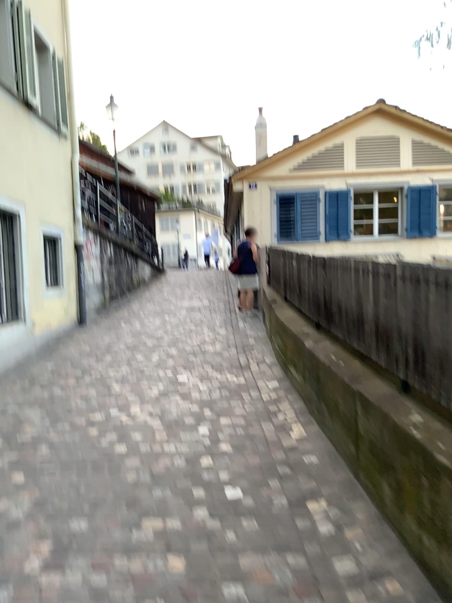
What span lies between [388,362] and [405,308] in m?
0.37

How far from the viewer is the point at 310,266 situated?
4.23 metres

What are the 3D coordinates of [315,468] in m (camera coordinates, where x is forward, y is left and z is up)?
(3.06, -0.56, -1.07)

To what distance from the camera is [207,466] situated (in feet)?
10.3

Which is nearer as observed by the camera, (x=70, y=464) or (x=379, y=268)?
(x=379, y=268)

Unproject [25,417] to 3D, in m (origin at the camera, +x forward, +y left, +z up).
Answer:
(3.90, 1.56, -0.95)

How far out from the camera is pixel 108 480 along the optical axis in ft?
9.60

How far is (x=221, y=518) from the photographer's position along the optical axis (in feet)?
8.41

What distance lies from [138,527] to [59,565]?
0.42 meters

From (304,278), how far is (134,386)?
1.89 meters

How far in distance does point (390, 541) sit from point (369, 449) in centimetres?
44

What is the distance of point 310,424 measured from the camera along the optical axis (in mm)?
3740

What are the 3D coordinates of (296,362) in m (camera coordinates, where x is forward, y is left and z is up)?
(4.39, -0.63, -0.60)

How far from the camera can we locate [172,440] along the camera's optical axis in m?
3.50

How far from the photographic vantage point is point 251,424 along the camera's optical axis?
12.5 ft

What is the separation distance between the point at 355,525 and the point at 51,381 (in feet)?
11.3

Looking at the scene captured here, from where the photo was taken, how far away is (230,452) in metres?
3.33

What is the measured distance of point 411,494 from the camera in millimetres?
2078

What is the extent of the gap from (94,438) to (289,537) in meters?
1.66
